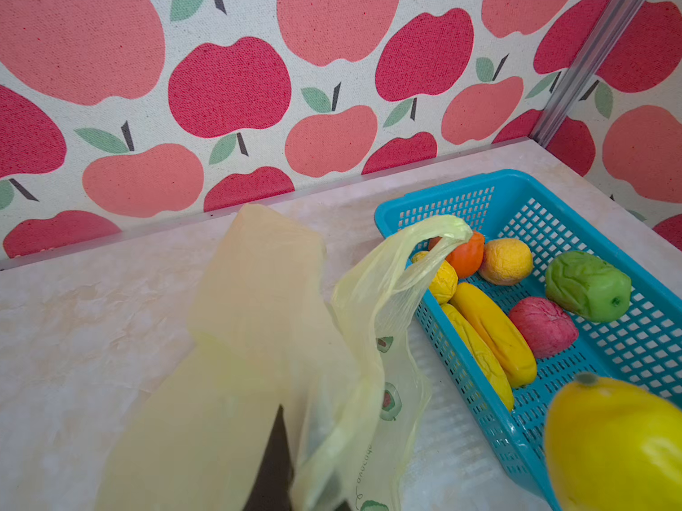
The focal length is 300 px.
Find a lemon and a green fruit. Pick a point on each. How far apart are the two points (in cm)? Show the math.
Lemon: pixel (508, 257), depth ≈ 41.8 cm
Green fruit: pixel (588, 287), depth ≈ 34.1 cm
Gap across the image ≈ 4.6 cm
Depth gap = 41.8 - 34.1 = 7.7 cm
Distance = √(gap across the image² + depth gap²) = √(4.6² + 7.7²) = 9.0 cm
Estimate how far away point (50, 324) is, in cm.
43.4
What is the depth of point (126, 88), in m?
0.413
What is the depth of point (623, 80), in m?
0.572
